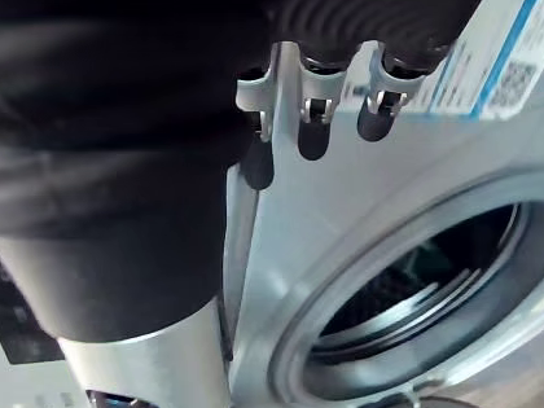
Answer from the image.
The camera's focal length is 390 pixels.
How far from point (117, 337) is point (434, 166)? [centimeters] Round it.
approx 22 cm
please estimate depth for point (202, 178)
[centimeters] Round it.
It's roughly 7 cm from the lens.
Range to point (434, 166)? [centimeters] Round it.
It's about 25 cm away.
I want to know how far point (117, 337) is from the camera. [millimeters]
89 mm, roughly.
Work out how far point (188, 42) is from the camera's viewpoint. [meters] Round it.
I'd say 0.05 m.
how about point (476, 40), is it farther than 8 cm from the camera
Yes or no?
yes
